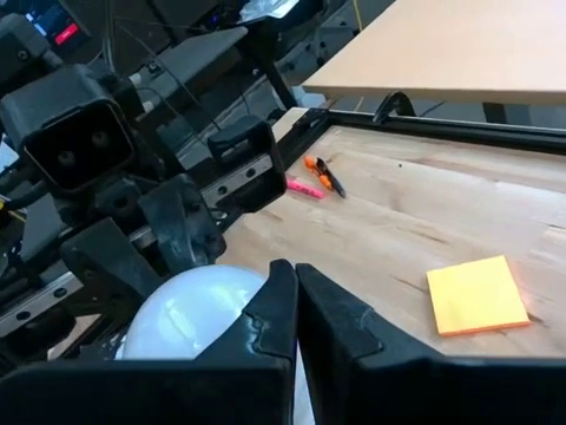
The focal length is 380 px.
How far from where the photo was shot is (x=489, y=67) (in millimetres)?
675

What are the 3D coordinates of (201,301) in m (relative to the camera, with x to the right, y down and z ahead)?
(-0.024, 0.026, 0.109)

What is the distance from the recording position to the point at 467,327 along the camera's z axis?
0.36 m

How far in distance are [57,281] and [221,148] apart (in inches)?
4.37

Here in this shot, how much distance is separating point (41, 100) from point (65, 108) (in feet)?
0.05

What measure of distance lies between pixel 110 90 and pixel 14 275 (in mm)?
103

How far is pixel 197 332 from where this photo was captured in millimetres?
103

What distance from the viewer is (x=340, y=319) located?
7.2 cm

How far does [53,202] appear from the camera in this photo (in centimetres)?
19.2

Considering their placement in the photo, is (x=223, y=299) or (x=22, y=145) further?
(x=22, y=145)

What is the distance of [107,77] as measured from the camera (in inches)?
7.19

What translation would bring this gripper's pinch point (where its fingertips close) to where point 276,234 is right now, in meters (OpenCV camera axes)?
(-0.016, 0.016, 0.512)

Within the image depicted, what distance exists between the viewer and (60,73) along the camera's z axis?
0.18 m

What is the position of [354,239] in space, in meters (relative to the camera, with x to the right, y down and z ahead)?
(0.096, 0.036, 0.528)

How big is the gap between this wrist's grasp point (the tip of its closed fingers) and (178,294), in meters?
0.04

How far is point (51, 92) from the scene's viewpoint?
17.4cm

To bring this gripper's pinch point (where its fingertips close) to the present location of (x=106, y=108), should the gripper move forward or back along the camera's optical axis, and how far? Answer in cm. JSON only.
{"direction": "forward", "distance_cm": 6.8}

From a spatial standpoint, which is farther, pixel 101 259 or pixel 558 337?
pixel 558 337

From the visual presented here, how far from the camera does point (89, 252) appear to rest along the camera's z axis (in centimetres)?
17.2

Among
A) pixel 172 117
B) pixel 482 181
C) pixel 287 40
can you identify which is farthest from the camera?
pixel 287 40

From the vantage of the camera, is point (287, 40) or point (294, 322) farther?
point (287, 40)

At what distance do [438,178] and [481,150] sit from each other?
67 mm

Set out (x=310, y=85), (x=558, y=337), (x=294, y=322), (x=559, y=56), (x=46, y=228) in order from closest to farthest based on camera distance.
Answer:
(x=294, y=322) → (x=46, y=228) → (x=558, y=337) → (x=559, y=56) → (x=310, y=85)

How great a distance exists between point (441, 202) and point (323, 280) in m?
0.45

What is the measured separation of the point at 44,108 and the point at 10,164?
273.3cm

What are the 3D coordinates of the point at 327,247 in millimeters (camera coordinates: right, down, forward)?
(61, 49, 543)

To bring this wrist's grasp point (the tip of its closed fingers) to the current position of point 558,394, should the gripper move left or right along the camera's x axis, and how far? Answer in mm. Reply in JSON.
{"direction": "right", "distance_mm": 21}
